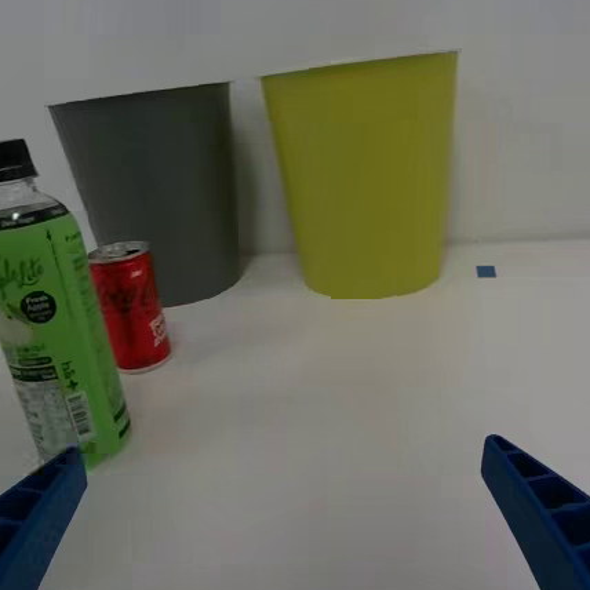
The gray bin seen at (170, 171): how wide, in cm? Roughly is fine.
16 centimeters
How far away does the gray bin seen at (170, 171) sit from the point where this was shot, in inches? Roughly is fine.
22 inches
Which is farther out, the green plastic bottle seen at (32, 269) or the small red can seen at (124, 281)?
the small red can
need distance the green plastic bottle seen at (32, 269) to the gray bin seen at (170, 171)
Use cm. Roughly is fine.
27 centimeters
